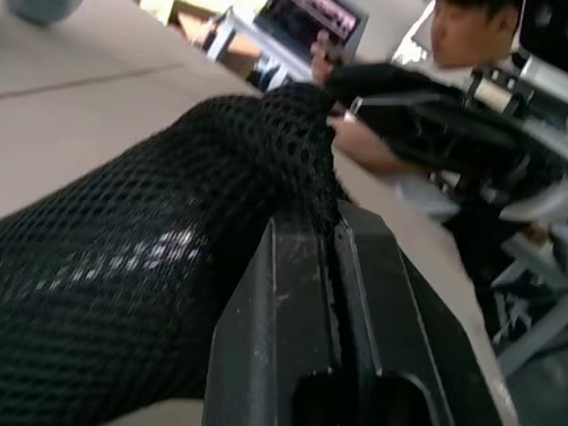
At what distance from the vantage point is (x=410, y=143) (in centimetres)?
22.0

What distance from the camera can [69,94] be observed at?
319 millimetres

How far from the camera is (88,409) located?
10.7 cm

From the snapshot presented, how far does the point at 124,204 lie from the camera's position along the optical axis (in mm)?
111

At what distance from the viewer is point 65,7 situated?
14.43 inches

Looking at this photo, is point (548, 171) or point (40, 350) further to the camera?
point (548, 171)

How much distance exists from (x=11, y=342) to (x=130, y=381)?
0.092 feet

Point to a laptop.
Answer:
(312, 9)

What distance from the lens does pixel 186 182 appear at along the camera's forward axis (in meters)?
0.11

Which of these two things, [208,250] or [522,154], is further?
[522,154]

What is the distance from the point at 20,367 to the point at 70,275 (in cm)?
2.1

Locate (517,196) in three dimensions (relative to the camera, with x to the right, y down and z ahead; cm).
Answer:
(10.1, -0.7, 22.6)

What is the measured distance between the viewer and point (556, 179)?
0.22 m

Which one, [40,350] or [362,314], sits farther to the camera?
[40,350]

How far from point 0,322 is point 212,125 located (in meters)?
0.06

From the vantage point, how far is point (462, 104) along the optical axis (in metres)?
0.21

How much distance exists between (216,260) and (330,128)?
0.04m

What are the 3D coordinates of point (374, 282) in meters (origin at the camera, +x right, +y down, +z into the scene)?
(0.012, 0.009, 0.069)
